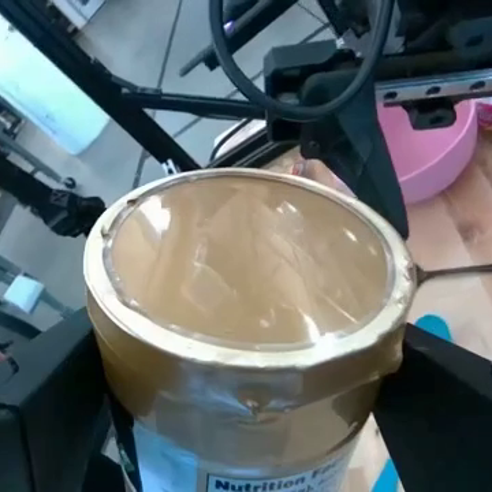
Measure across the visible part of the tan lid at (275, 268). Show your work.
Physical size ≈ 5.8 cm
Edge pixels: (85, 268), (410, 268)
Size in the image = 410 - 85 = 325 px
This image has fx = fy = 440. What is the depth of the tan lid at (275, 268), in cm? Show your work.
Depth = focal length · physical size / size in the image = 440 · 5.8 / 325 = 7.9 cm
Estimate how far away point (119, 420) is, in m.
0.09
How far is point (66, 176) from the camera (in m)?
4.44
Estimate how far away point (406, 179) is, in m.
0.42
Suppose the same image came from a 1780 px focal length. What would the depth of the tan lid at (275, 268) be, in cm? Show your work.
Depth = focal length · physical size / size in the image = 1780 · 5.8 / 325 = 31.8 cm
